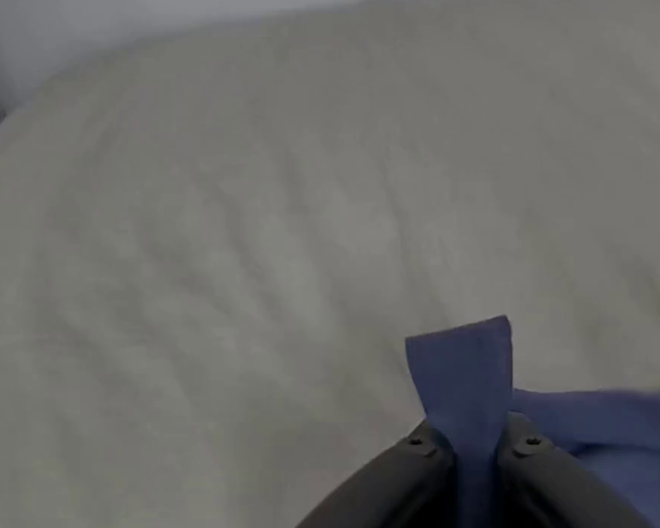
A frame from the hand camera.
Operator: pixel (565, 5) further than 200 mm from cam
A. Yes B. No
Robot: A
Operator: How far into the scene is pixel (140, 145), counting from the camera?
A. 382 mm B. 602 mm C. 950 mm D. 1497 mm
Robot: A
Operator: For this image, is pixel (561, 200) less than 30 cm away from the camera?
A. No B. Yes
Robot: B
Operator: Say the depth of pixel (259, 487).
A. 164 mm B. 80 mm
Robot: A
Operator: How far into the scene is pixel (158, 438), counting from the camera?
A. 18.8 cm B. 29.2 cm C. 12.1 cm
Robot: A
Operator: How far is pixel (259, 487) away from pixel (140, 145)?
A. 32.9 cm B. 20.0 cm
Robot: A
